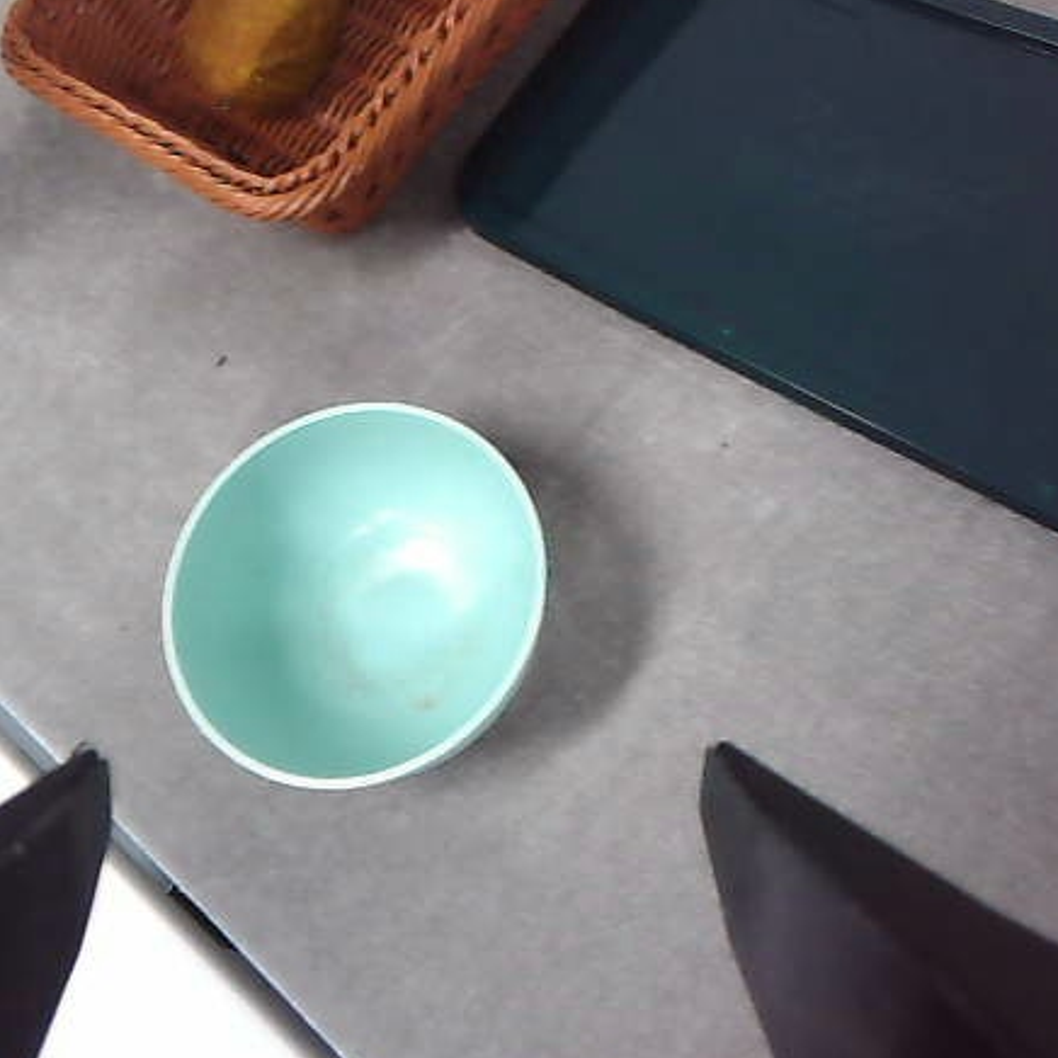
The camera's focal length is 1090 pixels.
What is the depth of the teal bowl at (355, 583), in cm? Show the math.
True span ≈ 12.1 cm
Edges: (354, 406), (354, 787)
Span in the image = 787 − 406 = 381 px
Distance from the camera = focal length × true span ÷ span in the image = 1090 × 12.1 ÷ 381 = 34.6 cm
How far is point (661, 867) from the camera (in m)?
0.324
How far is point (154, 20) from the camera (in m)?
0.485
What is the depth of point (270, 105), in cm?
43.3
